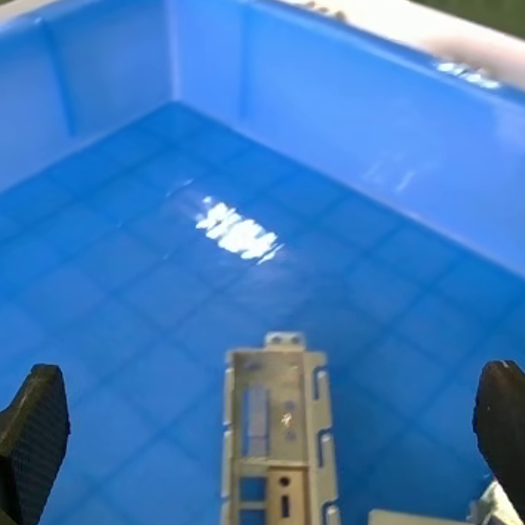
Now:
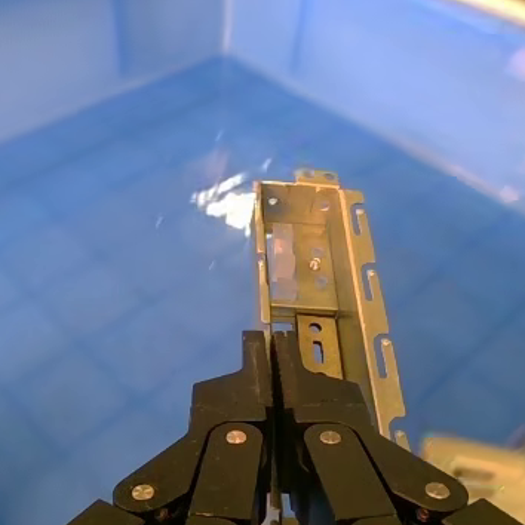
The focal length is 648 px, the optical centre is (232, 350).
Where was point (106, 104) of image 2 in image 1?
[58, 166]
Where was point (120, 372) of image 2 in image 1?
[76, 458]
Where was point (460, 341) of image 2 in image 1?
[412, 398]
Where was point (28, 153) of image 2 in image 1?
out of view
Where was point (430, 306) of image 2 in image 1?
[382, 361]
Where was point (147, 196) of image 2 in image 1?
[100, 264]
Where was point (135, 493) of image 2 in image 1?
on the gripper
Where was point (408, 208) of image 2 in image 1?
[360, 256]
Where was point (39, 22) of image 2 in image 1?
out of view
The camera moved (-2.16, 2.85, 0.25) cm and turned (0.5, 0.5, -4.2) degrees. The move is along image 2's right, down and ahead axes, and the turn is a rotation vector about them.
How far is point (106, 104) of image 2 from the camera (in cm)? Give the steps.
In image 1: (58, 166)
Lens distortion: small
Without the rotation = (58, 166) rotated by (-0.5, -0.5, 4.2) degrees = (66, 159)
Shift in y = 159 − 104 = 55 px
Pixels from centre = 159 − 350 = -191 px
Depth = (focal length × move down − pixels from centre × move ahead) / shift = (648 × 2.85 − (-191) × 0.25) / 55 = (1846.8 − (-47.75)) / 55 = 1894.55 / 55 = 34.4 cm
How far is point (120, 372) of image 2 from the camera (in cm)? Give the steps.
In image 1: (76, 458)
Lens distortion: small
Without the rotation = (76, 458) rotated by (-0.5, -0.5, 4.2) degrees = (62, 452)
Shift in y = 452 − 372 = 80 px
Pixels from centre = 452 − 350 = 102 px
Depth = (focal length × move down − pixels from centre × move ahead) / shift = (648 × 2.85 − 102 × 0.25) / 80 = (1846.8 − 25.5) / 80 = 1821.3 / 80 = 22.8 cm
